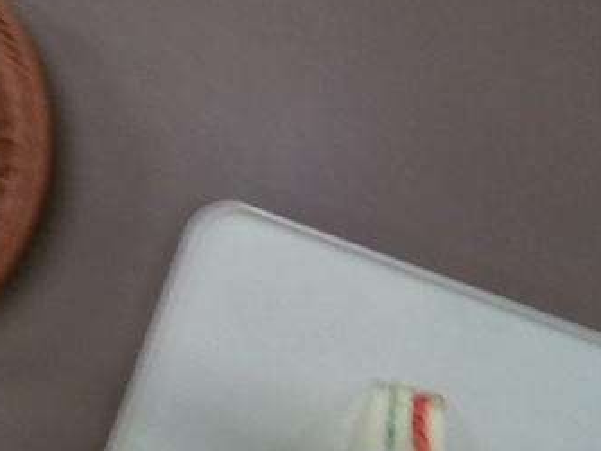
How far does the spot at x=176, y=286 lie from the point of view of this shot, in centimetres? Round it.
49 cm

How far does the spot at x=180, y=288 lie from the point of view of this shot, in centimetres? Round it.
49 cm

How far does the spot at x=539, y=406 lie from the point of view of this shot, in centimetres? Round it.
51 cm

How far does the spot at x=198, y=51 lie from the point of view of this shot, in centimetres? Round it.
50 cm

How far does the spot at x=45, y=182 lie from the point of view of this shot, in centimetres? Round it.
49 cm

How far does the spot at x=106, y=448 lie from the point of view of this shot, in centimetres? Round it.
49 cm

